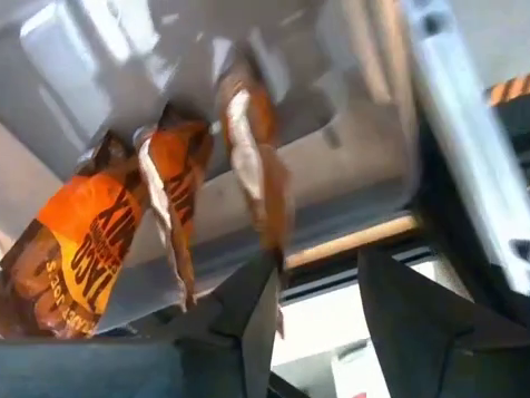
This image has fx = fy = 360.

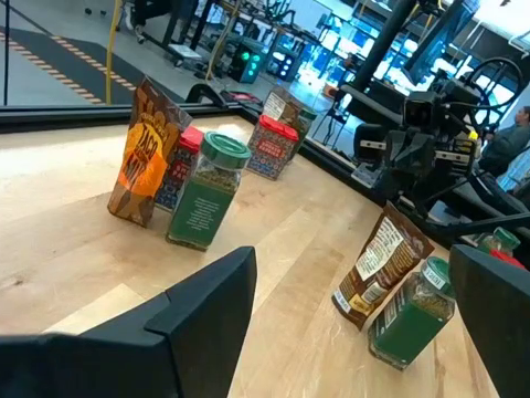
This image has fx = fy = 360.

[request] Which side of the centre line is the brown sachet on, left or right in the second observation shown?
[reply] right
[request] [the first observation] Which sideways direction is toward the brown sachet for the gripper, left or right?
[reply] left
